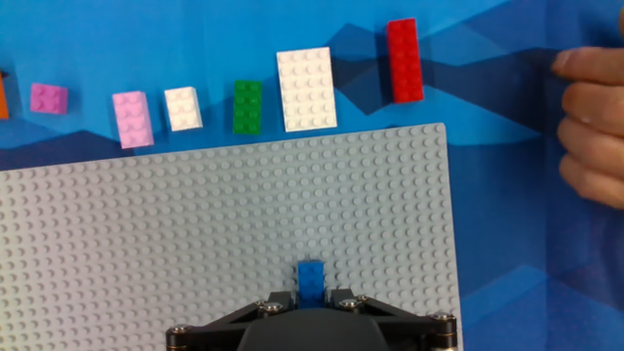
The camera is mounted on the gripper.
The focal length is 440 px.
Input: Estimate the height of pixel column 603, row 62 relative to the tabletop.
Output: 5.6cm
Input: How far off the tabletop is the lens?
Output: 27.9cm
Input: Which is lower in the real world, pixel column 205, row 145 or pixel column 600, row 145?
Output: Pixel column 205, row 145
